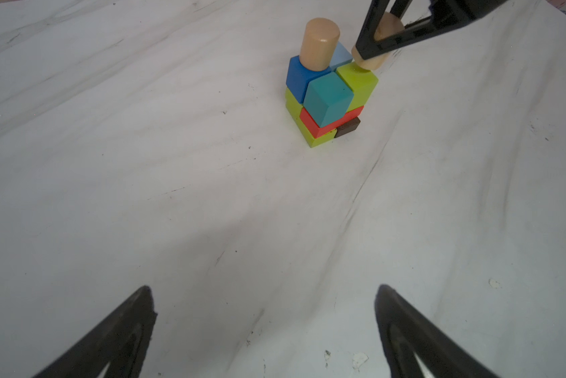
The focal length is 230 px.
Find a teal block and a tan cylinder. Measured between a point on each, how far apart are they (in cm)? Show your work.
Teal block: pixel (330, 95), depth ~ 20.0 cm
Tan cylinder: pixel (321, 31), depth ~ 19.0 cm
Offset across the image ~ 4.7 cm
Depth offset = 20.0 - 19.0 = 1.0 cm
Straight-line distance = sqrt(offset across the image**2 + depth offset**2) = sqrt(4.7**2 + 1.0**2) = 4.8 cm
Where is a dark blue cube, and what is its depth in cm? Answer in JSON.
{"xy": [298, 76], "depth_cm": 21.6}
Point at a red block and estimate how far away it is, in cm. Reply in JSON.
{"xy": [316, 131], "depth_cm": 22.7}
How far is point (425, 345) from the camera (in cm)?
6.6
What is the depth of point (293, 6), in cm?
35.9
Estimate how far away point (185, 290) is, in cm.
18.3
